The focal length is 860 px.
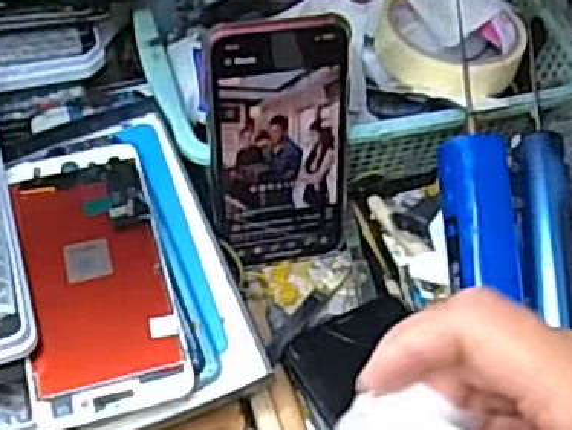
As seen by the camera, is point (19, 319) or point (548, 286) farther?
point (548, 286)

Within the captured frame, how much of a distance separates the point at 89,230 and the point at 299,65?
13.9 centimetres

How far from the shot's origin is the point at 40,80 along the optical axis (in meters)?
0.505

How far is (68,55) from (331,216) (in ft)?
0.598

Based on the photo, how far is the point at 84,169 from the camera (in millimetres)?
475

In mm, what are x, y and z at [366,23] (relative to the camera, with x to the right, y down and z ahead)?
(51, -123, 554)

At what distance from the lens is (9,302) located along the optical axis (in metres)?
0.401

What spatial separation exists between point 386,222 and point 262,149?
0.338ft

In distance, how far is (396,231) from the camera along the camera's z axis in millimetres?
523

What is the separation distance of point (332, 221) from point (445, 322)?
25.9 centimetres

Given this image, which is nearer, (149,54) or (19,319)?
(19,319)

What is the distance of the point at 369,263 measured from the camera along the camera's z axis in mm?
501

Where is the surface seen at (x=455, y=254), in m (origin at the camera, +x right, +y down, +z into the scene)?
(0.091, 0.021, 0.465)

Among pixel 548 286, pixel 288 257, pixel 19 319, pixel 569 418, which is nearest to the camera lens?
pixel 569 418

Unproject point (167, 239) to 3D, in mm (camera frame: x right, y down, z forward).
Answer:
(-64, 13, 463)

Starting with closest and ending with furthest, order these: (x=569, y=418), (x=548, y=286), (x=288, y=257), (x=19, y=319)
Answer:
(x=569, y=418)
(x=19, y=319)
(x=548, y=286)
(x=288, y=257)

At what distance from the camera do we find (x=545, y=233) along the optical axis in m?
0.472

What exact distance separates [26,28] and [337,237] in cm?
22.0

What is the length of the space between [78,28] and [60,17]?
1.2cm

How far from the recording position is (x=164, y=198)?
48.3 centimetres

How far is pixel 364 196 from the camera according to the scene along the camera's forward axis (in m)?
0.538

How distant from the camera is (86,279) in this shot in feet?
1.430

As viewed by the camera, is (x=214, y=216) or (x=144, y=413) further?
(x=214, y=216)
